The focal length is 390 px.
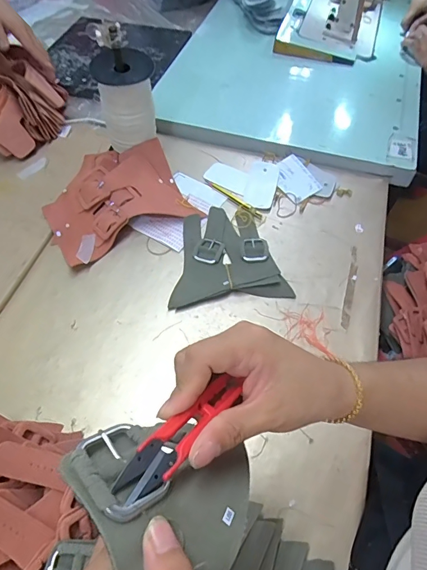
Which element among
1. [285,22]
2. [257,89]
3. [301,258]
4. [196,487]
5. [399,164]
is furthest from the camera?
[257,89]

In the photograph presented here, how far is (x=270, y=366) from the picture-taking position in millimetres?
233

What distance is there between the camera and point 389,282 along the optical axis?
77.2cm

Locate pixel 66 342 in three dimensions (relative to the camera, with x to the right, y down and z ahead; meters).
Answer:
(-0.203, 0.079, 0.540)

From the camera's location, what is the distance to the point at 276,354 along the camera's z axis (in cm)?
23.6

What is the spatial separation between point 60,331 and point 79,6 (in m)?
0.999

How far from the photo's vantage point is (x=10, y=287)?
1.923ft

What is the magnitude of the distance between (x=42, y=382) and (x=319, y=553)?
0.377 m

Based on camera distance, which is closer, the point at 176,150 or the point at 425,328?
the point at 425,328

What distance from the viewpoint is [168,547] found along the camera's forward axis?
0.615 feet

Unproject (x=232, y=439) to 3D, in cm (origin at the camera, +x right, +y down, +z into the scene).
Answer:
(1.0, 8.5, 21.5)

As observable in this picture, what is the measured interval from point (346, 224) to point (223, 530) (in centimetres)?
54.5

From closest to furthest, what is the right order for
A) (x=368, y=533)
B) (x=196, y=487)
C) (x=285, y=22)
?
(x=196, y=487), (x=368, y=533), (x=285, y=22)

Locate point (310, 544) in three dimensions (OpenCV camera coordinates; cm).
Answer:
(10.0, 26.6, 40.1)

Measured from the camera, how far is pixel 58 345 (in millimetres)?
537

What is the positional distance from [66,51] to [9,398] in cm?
80.6

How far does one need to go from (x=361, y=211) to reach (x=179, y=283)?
0.336 m

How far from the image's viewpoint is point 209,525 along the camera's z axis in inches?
8.24

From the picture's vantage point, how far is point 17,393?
1.642 feet

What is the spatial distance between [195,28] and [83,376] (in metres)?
0.942

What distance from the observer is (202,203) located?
67.2 centimetres

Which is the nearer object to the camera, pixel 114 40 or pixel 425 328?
pixel 114 40

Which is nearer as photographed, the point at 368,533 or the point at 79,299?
the point at 368,533
